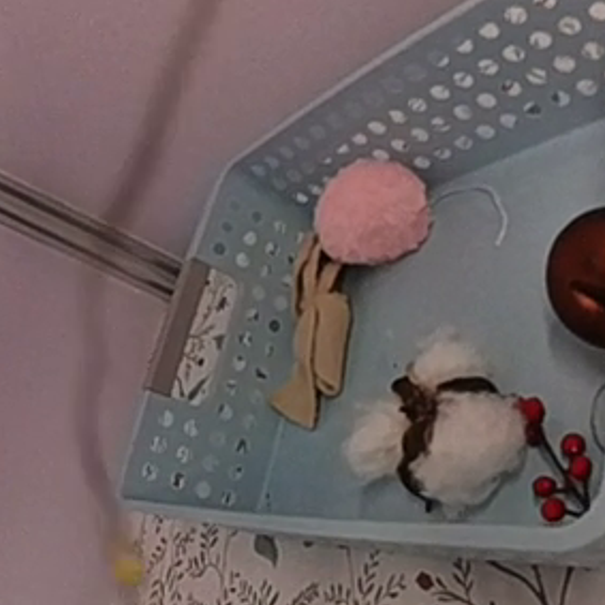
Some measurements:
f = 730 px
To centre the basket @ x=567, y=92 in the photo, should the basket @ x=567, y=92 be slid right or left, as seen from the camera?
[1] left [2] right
1

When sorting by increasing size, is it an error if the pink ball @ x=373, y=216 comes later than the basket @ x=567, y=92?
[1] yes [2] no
1

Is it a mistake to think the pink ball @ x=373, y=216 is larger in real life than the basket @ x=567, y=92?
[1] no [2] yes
2

